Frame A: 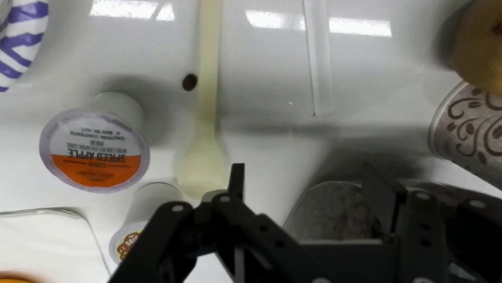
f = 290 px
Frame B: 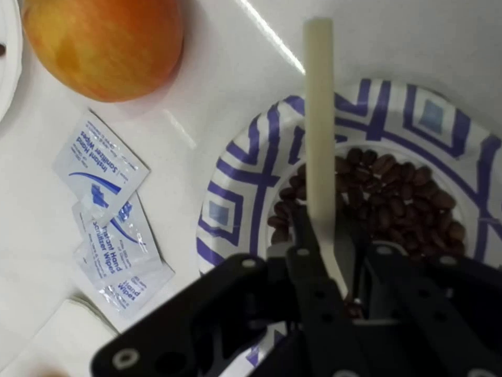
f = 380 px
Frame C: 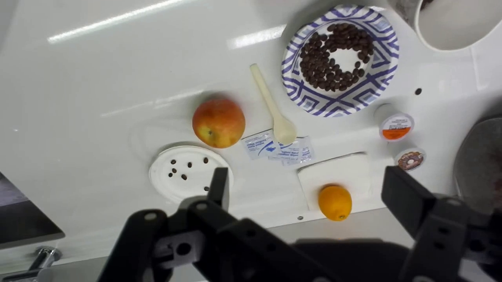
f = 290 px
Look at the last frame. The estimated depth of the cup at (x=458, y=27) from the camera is 12 inches.
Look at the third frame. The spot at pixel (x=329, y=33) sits 15 inches from the camera.
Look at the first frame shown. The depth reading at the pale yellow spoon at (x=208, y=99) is 7 inches.
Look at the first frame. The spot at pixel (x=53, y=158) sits 6 inches from the camera.
